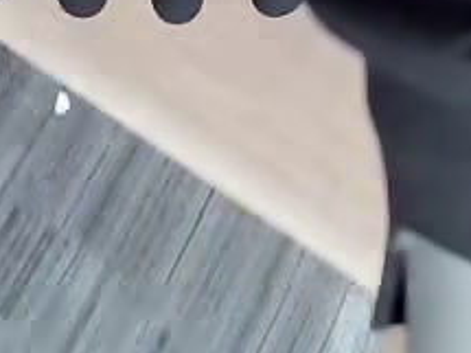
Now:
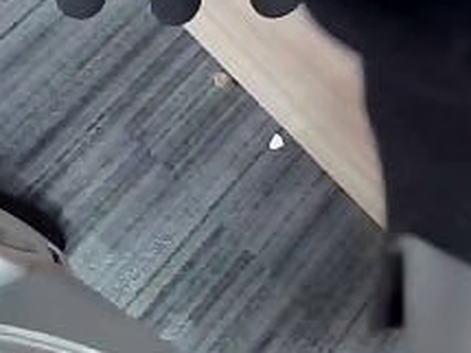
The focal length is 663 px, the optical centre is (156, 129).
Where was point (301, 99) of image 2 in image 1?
[71, 55]
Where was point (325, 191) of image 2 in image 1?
[124, 145]
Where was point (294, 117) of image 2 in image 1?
[72, 74]
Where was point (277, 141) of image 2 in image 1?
[63, 102]
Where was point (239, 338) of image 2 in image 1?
[58, 317]
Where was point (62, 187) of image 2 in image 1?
out of view
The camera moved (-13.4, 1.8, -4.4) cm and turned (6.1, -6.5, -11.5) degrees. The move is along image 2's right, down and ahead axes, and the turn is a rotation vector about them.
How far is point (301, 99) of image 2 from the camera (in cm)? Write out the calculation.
Match in image 1: (71, 55)
Lens distortion: small
Corrected for the turn = (71, 55) rotated by (-6.1, 6.5, 11.5) degrees = (156, 118)
Shift in x = 156 - 301 = -145 px
Pixels from centre = 156 - 156 = 0 px
Depth = (focal length × move right - pixels from centre × move ahead) / shift = (663 × (-13.4) - 0 × (-4.4)) / (-145) = (-8884.2 - 0) / (-145) = -8884.2 / (-145) = 61.3 cm
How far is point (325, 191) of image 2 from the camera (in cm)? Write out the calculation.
Match in image 1: (124, 145)
Lens distortion: small
Corrected for the turn = (124, 145) rotated by (-6.1, 6.5, 11.5) degrees = (189, 216)
Shift in x = 189 - 325 = -136 px
Pixels from centre = 189 - 156 = 33 px
Depth = (focal length × move right - pixels from centre × move ahead) / shift = (663 × (-13.4) - 33 × (-4.4)) / (-136) = (-8884.2 - (-145.2)) / (-136) = -8739 / (-136) = 64.3 cm
